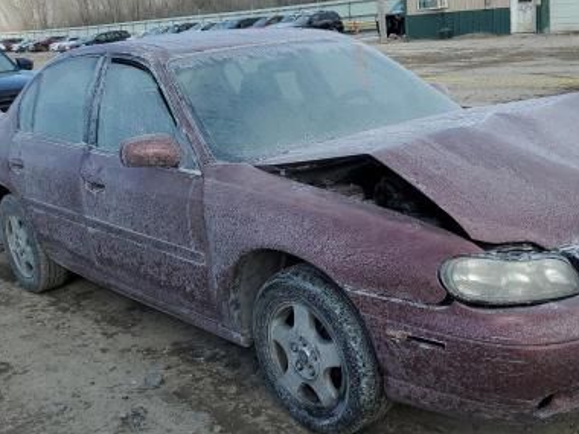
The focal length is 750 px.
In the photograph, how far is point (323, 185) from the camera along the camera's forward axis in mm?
3194

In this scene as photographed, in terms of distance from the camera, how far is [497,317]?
244cm

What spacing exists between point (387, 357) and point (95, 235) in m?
2.11

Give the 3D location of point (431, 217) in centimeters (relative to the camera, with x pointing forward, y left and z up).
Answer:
(281, -54, 0)

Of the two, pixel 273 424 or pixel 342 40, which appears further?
pixel 342 40

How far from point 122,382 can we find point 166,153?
1211 mm

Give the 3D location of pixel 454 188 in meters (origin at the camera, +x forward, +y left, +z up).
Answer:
(2.73, -0.61, 0.11)

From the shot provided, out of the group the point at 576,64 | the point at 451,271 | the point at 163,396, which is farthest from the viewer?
the point at 576,64

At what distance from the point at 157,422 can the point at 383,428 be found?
101 cm

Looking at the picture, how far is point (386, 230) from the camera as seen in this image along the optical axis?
2713 millimetres

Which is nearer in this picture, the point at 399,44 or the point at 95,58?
the point at 95,58

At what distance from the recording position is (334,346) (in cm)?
299

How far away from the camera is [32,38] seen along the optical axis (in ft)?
242

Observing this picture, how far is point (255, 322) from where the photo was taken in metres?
3.32

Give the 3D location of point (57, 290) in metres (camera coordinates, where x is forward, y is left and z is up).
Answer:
(5.35, 1.60, -0.51)

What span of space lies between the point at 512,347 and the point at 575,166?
3.05 ft

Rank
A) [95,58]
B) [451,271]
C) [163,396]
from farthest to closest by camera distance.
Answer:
1. [95,58]
2. [163,396]
3. [451,271]

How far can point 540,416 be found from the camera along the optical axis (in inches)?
98.5

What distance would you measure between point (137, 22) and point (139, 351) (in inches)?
2762

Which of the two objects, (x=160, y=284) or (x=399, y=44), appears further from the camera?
(x=399, y=44)

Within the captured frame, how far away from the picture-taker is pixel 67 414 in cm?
359

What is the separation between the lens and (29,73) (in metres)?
8.79

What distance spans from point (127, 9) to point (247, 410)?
78494 millimetres
